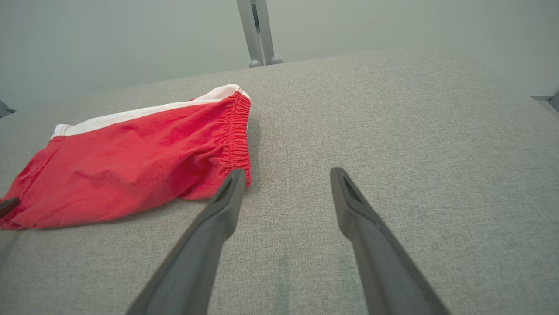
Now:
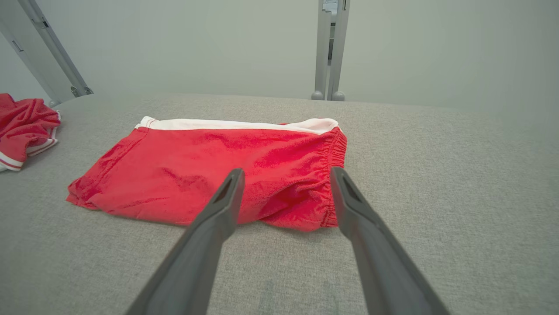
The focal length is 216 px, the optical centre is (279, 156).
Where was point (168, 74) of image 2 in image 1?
[94, 73]
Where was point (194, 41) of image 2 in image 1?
[109, 32]
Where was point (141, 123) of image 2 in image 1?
[55, 132]
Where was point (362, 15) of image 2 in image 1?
out of view
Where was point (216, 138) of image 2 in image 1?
[129, 129]
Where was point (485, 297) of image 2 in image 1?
[386, 215]
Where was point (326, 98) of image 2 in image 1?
[265, 65]
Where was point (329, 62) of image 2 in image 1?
[258, 29]
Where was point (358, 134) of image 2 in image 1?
[277, 95]
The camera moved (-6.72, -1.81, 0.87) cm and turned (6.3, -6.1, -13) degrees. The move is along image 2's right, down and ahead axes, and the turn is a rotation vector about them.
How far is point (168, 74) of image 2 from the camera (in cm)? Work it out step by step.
In image 1: (94, 73)
Lens distortion: too large to triangulate
Estimated depth ≈ 77.5 cm
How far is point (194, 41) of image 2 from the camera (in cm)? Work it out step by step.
In image 1: (109, 32)
Lens distortion: too large to triangulate
Estimated depth ≈ 68.2 cm
